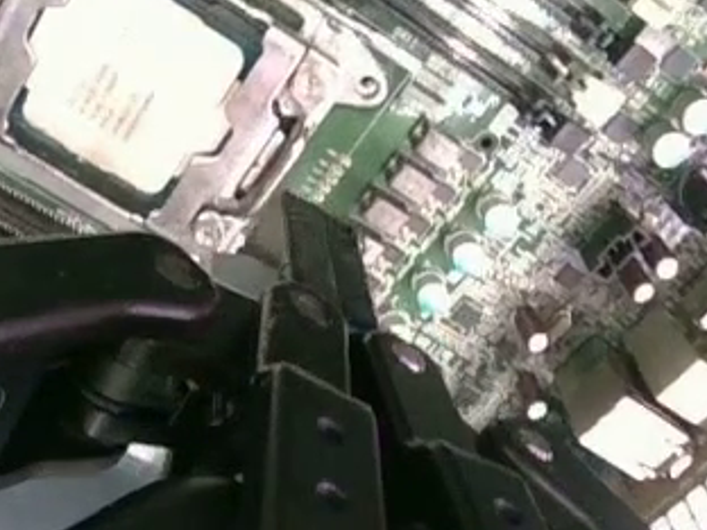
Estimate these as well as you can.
The cpu at <128, 89> has a depth from the camera of 20.5 centimeters.
In camera coordinates, the surface at <365, 454> has a depth of 9.2 centimeters.
In this photo, of the surface at <166, 37> and the surface at <522, 318>, the more distant one is the surface at <522, 318>.
In this image, the depth of the surface at <329, 528> is roughly 7.8 centimeters.
Relative to the camera, the surface at <393, 100> sits at a depth of 21.9 centimeters.
